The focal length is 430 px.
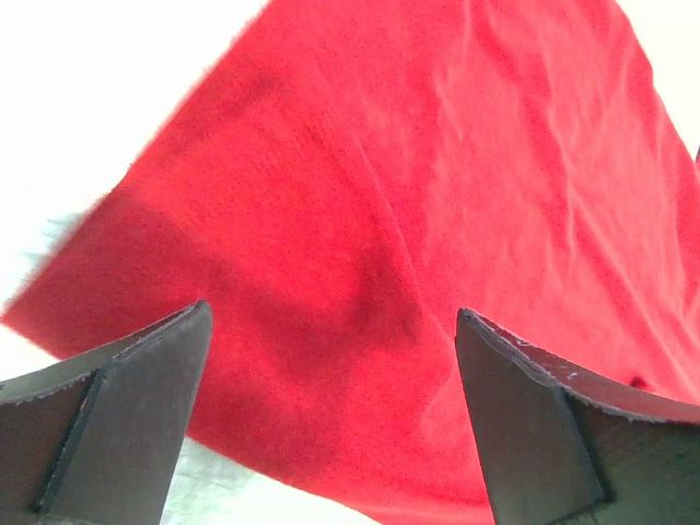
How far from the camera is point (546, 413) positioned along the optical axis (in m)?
0.080

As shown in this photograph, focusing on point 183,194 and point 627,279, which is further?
point 627,279

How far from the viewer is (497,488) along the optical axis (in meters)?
0.106

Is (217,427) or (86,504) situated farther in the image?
(217,427)

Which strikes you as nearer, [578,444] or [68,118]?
[578,444]

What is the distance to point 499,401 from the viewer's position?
105 millimetres

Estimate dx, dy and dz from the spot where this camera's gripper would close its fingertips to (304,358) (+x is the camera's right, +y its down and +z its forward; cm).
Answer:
(-1.4, 2.5, 4.8)

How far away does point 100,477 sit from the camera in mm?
84

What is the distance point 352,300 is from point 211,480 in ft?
0.329

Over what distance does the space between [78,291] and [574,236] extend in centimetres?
29.9

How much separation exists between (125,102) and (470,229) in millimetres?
183

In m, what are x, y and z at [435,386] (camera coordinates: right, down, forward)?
(0.049, 0.068, 0.238)

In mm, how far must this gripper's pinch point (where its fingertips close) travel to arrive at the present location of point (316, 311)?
49

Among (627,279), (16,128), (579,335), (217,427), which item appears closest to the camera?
(16,128)

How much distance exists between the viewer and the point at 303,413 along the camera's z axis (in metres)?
0.199

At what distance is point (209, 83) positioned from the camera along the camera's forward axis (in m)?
0.168

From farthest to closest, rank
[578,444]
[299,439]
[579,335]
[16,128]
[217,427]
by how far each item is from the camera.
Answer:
[579,335], [299,439], [217,427], [16,128], [578,444]

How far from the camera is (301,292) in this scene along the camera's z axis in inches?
7.60

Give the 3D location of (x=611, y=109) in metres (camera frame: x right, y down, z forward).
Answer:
(0.194, -0.114, 0.312)

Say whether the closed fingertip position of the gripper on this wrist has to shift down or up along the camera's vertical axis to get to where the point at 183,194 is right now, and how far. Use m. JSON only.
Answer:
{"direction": "up", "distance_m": 0.045}

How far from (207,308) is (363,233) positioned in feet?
0.270

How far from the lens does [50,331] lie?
148 millimetres

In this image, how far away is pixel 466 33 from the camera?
0.763 feet

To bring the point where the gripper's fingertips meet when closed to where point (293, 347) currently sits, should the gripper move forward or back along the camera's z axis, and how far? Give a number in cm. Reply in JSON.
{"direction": "forward", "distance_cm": 4.5}

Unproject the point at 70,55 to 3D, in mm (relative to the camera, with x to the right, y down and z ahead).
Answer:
(-96, -72, 145)

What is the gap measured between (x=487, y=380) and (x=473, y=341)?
1.5 centimetres

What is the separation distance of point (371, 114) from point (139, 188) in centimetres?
11.0
